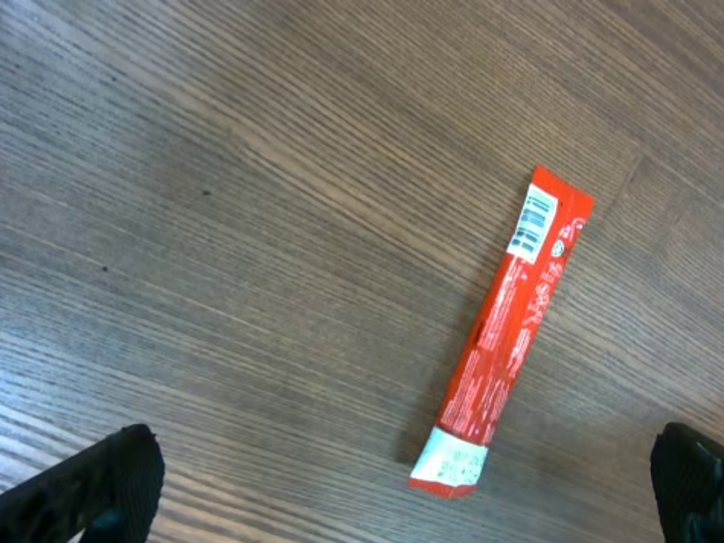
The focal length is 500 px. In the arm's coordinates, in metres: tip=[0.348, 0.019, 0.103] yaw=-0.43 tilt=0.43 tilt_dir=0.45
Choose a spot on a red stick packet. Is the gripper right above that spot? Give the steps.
Red stick packet: at (555, 212)
Where the gripper would land: (329, 319)
Error right in the picture ≈ 0.104 m
Error up in the picture ≈ 0.044 m
Picture right, in the arm's axes = (cos(yaw), sin(yaw)) = (cos(-0.43), sin(-0.43)) = (0.909, -0.417)
Picture up, in the arm's axes = (-sin(yaw), cos(yaw)) = (0.417, 0.909)
Move = error right · picture right + error up · picture up = 0.104 · (0.909, -0.417) + 0.044 · (0.417, 0.909) = (0.113, -0.003) m
Target = tip + move = (0.348, 0.019) + (0.113, -0.003) = (0.461, 0.016) m
Distance to move = √(0.113² + (-0.003)²) = 0.113 m
Lined up (within 0.02 m)? 0.113 ≥ 0.02, so no
